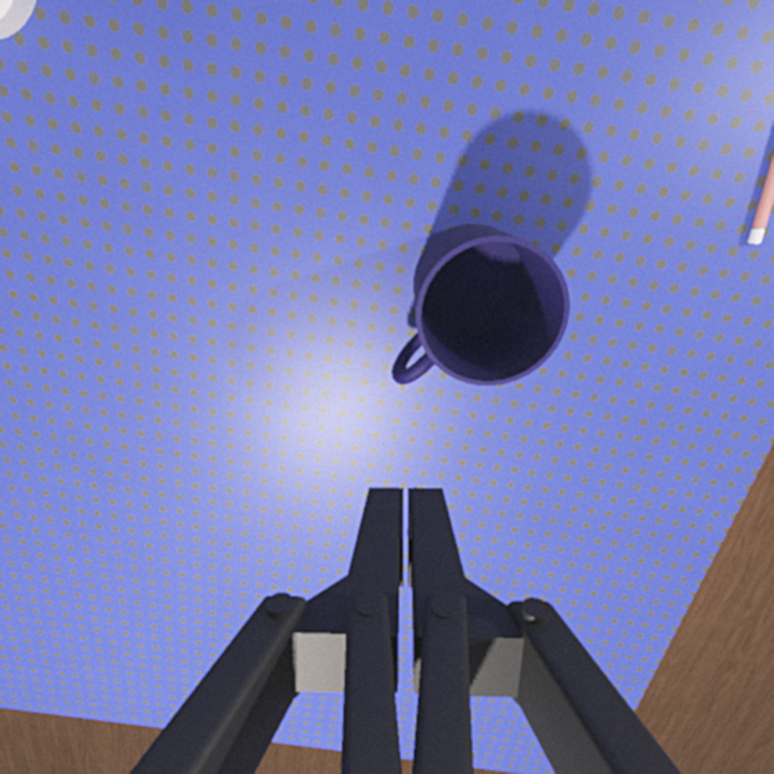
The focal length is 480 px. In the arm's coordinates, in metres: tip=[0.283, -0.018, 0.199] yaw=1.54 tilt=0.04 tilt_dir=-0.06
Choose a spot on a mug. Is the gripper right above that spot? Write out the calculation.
Mug: pixel (484, 307)
Spot straight below the gripper: (405, 294)
Offset right in the picture ≈ 0.061 m
Offset up in the picture ≈ -0.009 m
Picture right, in the arm's axes = (cos(yaw), sin(yaw)) = (cos(1.54), sin(1.54)) = (0.031, 1.000)
Picture up, in the arm's axes = (-sin(yaw), cos(yaw)) = (-1.000, 0.031)
Move = offset right * picture right + offset up * picture up = 0.061 * (0.031, 1.000) + (-0.009) * (-1.000, 0.031) = (0.011, 0.061) m
Target = tip + move = (0.283, -0.018) + (0.011, 0.061) = (0.294, 0.043) m
Length of the move = sqrt(0.011^2 + 0.061^2) = 0.062 m
Lined up (within 0.02 m)? 0.062 >= 0.02, so no
